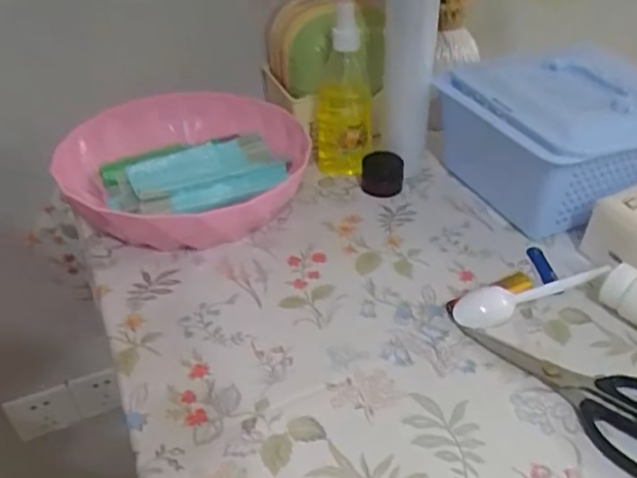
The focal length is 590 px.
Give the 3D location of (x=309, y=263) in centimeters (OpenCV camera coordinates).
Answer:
(-0.8, 2.2, 53.4)

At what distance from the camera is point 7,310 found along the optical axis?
82.6 centimetres

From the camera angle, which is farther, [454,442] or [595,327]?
[595,327]

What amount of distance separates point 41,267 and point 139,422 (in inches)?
17.55

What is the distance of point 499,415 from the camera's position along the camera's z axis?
40.6 centimetres

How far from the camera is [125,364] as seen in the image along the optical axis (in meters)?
0.457

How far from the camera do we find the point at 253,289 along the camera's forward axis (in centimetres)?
51.4

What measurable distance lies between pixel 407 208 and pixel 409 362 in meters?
0.205

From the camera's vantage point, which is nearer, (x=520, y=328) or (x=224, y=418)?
(x=224, y=418)

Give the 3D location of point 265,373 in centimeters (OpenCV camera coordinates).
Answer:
(-3.9, 9.9, 44.1)

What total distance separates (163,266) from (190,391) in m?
0.148

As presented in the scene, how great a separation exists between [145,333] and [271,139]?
28.8cm

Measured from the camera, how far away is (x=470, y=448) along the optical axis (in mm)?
381

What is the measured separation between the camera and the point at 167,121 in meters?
0.693

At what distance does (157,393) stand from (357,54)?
0.367 m

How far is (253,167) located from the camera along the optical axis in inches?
23.39

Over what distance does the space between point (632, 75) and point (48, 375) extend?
83.6cm

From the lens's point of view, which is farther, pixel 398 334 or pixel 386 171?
pixel 386 171

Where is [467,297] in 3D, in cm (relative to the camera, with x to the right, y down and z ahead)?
(12.3, 4.8, 47.7)

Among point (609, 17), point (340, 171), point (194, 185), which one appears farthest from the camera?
point (609, 17)

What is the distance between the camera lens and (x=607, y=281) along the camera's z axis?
0.468 metres

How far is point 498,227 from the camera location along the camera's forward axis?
0.575 m

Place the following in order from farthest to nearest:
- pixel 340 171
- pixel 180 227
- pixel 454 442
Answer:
pixel 340 171
pixel 180 227
pixel 454 442
